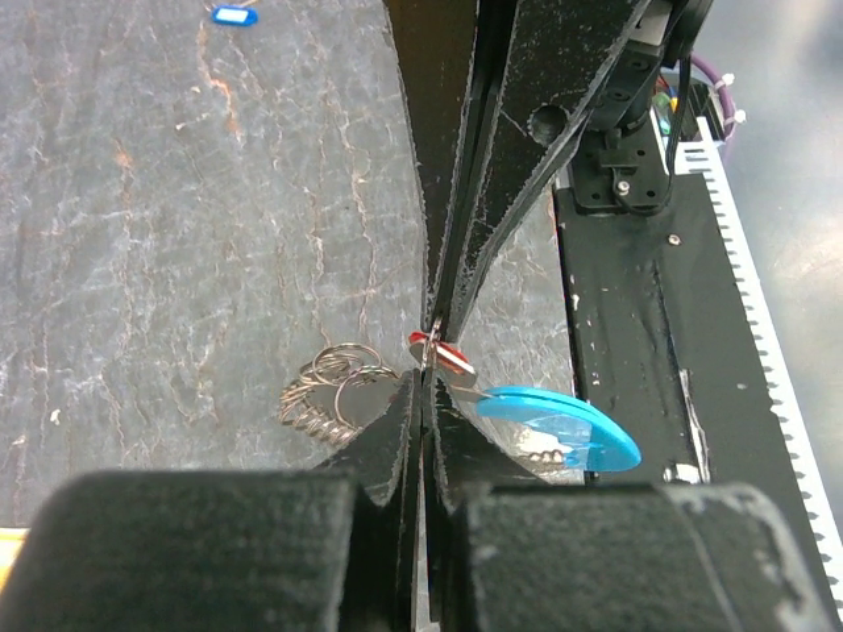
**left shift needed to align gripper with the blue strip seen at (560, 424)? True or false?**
False.

